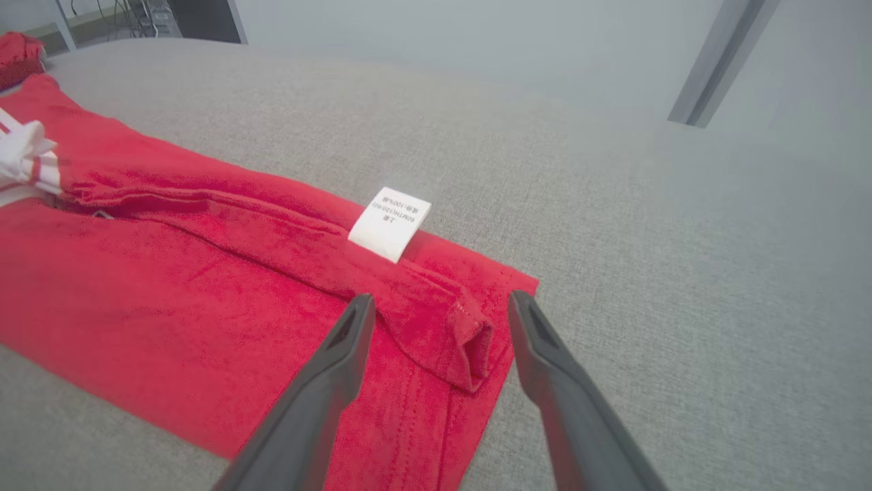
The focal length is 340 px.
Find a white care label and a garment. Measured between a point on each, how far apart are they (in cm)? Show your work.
White care label: pixel (395, 213), depth ≈ 14.9 cm
Garment: pixel (174, 302), depth ≈ 15.9 cm
Difference across the image ≈ 11.5 cm
Depth difference = 15.9 - 14.9 = 1.0 cm
Distance = √(difference across the image² + depth difference²) = √(11.5² + 1.0²) = 11.5 cm
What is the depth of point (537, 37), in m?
0.579
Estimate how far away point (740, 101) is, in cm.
52.3
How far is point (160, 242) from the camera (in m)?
0.180
